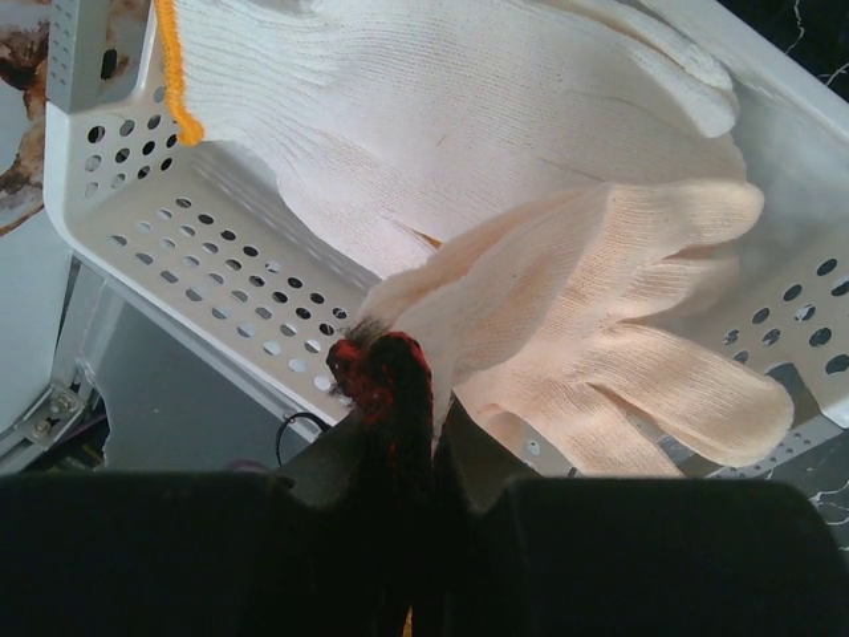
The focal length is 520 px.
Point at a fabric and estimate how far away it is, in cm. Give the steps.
Position in the image: (402, 125)
Endpoints: (182, 138), (730, 138)
Span in the image = 730 - 182 = 548 px
Actual span ~ 22.5 cm
Distance = focal length * actual span / span in the image = 520 * 22.5 / 548 = 21.4 cm
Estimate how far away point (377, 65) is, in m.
0.195
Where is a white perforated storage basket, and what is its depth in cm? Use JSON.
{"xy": [190, 226], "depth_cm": 27.4}
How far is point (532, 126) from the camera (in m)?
0.199
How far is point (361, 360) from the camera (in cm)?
11.6
